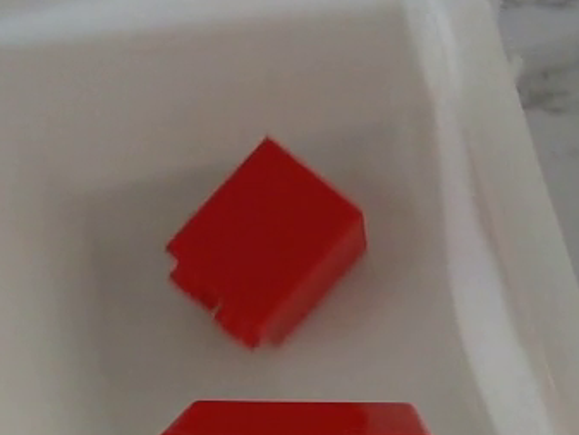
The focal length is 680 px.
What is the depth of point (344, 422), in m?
0.08
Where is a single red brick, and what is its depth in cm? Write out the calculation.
Pixel: (265, 245)
Edges: (209, 310), (327, 183)
Apparent size = sqrt((327 - 209)^2 + (310 - 183)^2) = 173 px
Real size: about 4.2 cm
Depth = focal length * real size / apparent size = 680 * 4.2 / 173 = 16.5 cm
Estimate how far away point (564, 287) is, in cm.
10.7
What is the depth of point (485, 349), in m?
0.18
